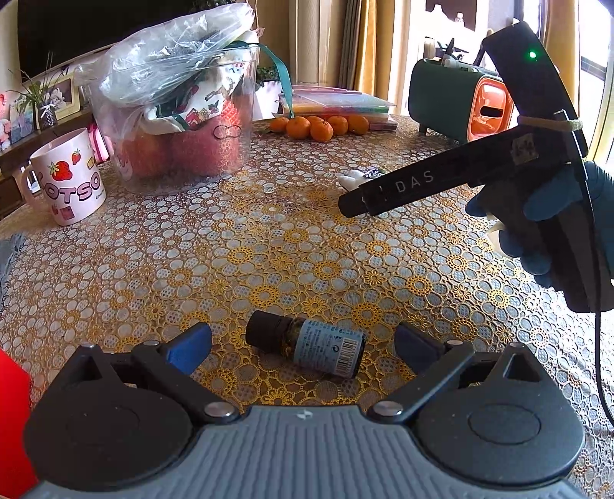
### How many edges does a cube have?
A cube has twelve edges.

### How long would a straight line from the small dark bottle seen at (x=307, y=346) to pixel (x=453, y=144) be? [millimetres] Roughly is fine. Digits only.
475

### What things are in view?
Grippers, a small dark bottle, a mug, a clear tub, orange fruits, a patterned tablecloth

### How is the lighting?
The scene is lit by soft daylight and looks clear, with a bright window area at the upper right.

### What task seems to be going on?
The gripper seems to be reaching to pick up a small object lying between its jaws.

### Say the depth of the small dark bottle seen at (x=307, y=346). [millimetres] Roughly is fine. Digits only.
130

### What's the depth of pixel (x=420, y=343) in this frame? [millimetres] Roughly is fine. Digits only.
105

